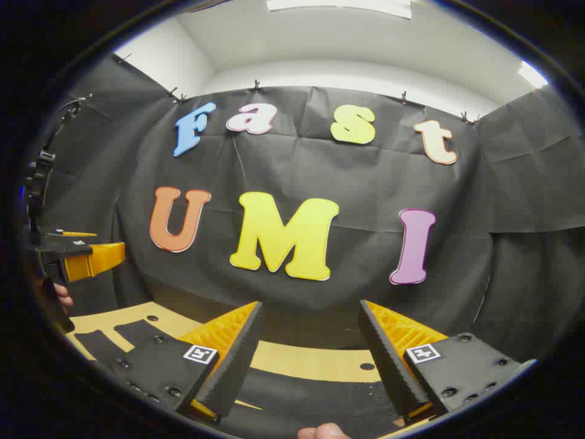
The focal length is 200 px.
depth from camera for pixel (x=165, y=331) 505 mm.
Seen from the camera, which is farther off, pixel (x=364, y=141) or pixel (x=264, y=293)? Pixel (x=364, y=141).
For this image, is the camera closer to pixel (x=255, y=299) or not, when compared with pixel (x=232, y=193)? Yes.
How much distance lies between pixel (x=364, y=141) and pixel (x=155, y=296), point to point? 1235 mm.
Which has the lower depth value, pixel (x=278, y=352) or pixel (x=155, y=296)? Pixel (x=278, y=352).
Distance from pixel (x=232, y=193) to pixel (x=255, y=299)? 458 mm.
